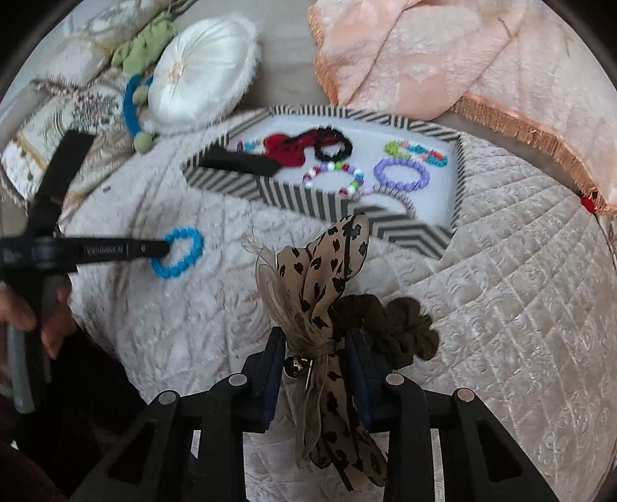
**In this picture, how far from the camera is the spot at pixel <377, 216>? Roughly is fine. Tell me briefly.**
Around 18 cm.

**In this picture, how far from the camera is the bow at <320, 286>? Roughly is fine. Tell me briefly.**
Around 12 cm.

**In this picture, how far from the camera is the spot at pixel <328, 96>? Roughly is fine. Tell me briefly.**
Around 43 cm.

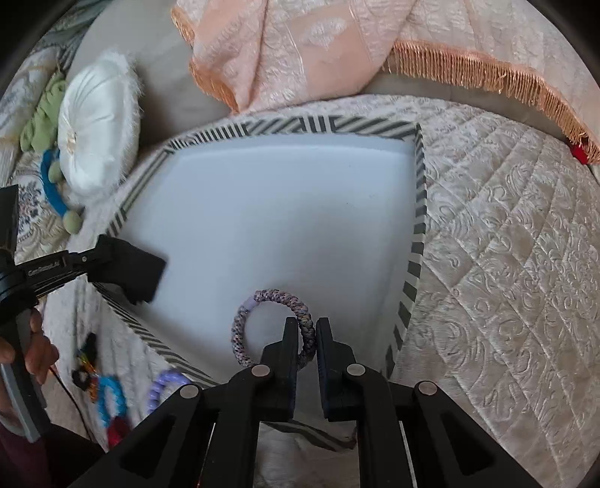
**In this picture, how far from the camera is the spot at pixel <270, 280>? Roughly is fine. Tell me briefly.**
Around 16 cm.

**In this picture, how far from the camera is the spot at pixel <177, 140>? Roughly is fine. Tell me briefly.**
Around 24 cm.

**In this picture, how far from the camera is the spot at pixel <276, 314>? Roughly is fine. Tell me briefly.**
Around 15 cm.

